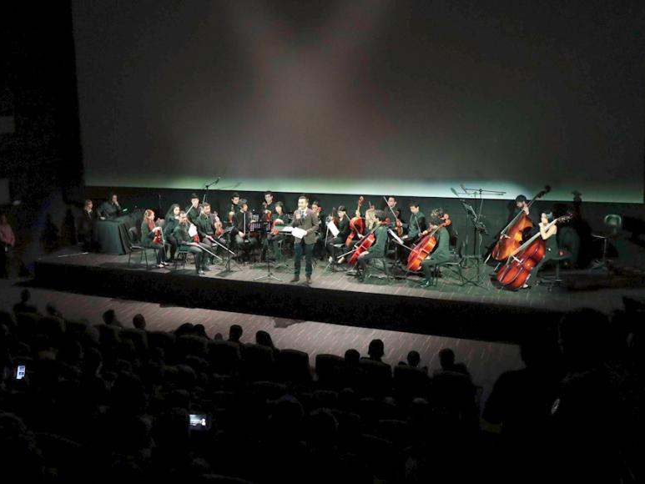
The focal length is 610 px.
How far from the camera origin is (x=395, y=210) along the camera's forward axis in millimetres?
11692

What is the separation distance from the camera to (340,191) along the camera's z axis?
1244cm

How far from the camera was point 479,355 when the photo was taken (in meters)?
7.89

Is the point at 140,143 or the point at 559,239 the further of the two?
the point at 140,143

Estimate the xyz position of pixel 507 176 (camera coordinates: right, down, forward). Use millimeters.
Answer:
(3402, -1203, 11149)

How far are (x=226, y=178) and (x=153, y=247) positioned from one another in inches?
109

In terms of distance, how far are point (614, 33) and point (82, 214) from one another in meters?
11.4

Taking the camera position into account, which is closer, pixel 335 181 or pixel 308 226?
pixel 308 226

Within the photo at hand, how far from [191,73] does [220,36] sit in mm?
1024

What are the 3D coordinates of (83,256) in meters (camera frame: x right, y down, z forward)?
(-4.84, 0.29, 12.29)

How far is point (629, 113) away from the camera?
1028 centimetres

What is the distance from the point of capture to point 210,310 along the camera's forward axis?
1009 centimetres

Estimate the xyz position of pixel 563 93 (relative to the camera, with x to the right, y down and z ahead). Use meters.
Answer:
(4.21, -2.59, 10.60)

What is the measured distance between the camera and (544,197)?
432 inches

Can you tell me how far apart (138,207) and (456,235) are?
7299 millimetres

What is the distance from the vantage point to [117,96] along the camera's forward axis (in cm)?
1374

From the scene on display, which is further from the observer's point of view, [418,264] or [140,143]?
[140,143]

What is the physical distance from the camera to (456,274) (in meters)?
10.5

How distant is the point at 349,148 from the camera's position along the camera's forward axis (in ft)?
40.2

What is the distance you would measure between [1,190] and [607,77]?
11.6 metres

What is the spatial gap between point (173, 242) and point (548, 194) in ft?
22.6
